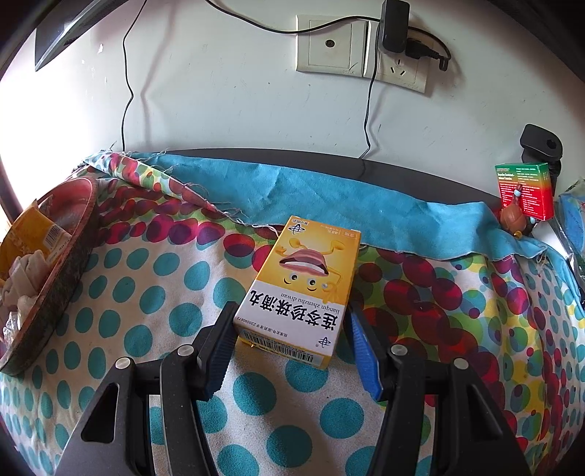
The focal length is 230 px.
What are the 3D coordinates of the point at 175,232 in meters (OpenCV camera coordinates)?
(-0.107, -0.015, 0.186)

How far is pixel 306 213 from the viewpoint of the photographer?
0.203 metres

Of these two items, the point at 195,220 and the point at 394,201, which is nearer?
the point at 195,220

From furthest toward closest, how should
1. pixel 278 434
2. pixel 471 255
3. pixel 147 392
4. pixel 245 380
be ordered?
pixel 471 255 → pixel 245 380 → pixel 278 434 → pixel 147 392

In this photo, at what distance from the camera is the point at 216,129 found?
29.8 centimetres

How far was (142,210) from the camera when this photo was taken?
20.3 centimetres

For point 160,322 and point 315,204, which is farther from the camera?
point 315,204

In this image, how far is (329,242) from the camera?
0.136 metres

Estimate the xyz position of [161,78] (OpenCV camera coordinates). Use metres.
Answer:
(-0.205, -0.269, 0.232)

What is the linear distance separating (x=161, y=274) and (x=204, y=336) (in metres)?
0.095

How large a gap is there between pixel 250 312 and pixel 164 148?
37.4cm

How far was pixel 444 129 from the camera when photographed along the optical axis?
0.230 metres

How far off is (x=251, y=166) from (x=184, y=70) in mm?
203

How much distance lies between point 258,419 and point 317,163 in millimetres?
282

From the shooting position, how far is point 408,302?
0.143m

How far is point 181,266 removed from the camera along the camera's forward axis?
6.36 inches

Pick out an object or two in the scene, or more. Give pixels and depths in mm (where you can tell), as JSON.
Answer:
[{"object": "dotted cloth", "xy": [146, 285], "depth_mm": 148}, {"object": "plain blue cloth", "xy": [329, 190], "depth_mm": 224}, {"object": "small brown figurine", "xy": [514, 218]}, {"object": "yellow medicine box", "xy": [300, 285], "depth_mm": 115}, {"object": "wall socket", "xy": [360, 51]}]

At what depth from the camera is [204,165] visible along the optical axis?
0.820ft
